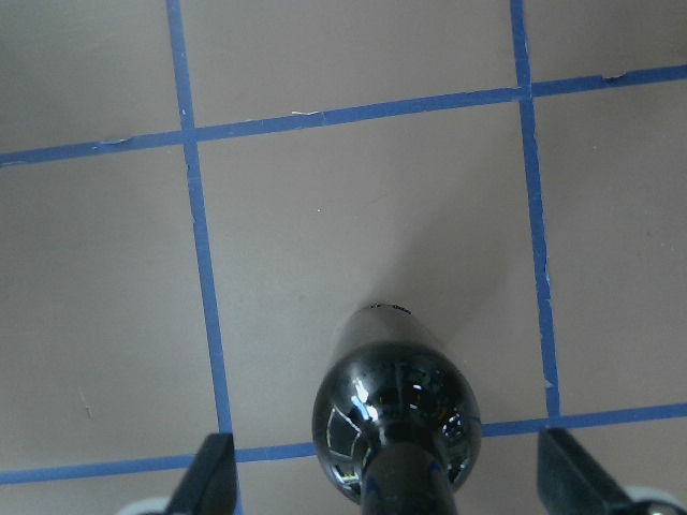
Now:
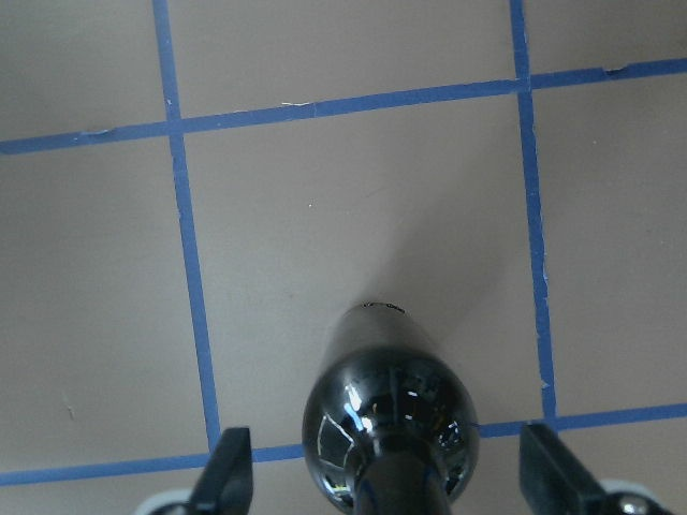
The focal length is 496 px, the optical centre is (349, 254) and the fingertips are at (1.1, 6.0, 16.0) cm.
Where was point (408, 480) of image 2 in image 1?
[412, 468]
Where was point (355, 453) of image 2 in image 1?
[362, 442]
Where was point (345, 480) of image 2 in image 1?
[353, 468]
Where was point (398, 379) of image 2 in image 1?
[403, 372]
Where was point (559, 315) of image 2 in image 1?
[562, 316]
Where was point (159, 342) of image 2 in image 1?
[173, 343]
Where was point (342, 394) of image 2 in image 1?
[350, 387]
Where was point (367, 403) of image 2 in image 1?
[373, 395]
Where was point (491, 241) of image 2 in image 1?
[494, 244]
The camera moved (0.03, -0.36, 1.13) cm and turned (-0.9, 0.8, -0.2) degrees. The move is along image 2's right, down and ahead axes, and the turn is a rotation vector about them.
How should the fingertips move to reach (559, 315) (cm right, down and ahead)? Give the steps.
Match in image 1: (562, 316)
Lens distortion: small
With the camera's turn undone = (562, 316) rotated by (0.9, -0.8, 0.2) degrees = (553, 308)
Parallax in y = 308 - 315 = -7 px, too small to triangulate
Estimated depth: about 34.8 cm
Right of the camera = (x - centre x) * depth / focal length = (559 - 349) * 34.8 / 496 = 14.7 cm
Down from the camera = (y - centre y) * depth / focal length = (315 - 254) * 34.8 / 496 = 4.3 cm
From the fingertips = (right, down, depth) - fingertips = (14.7, 4.3, 34.8) - (1.1, 6.0, 16.0) = (13.6, -1.7, 18.8) cm
Between the fingers? no
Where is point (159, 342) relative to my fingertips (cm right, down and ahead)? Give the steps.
Match in image 1: (173, 343)
Lens distortion: small
With the camera's turn undone = (173, 343) rotated by (0.9, -0.8, 0.2) degrees = (165, 335)
Parallax in y = 335 - 342 = -7 px, too small to triangulate
Estimated depth: about 35.6 cm
Right of the camera = (x - centre x) * depth / focal length = (159 - 349) * 35.6 / 496 = -13.6 cm
Down from the camera = (y - centre y) * depth / focal length = (342 - 254) * 35.6 / 496 = 6.3 cm
From the fingertips = (right, down, depth) - fingertips = (-13.6, 6.3, 35.6) - (1.1, 6.0, 16.0) = (-14.7, 0.3, 19.6) cm
Between the fingers? no
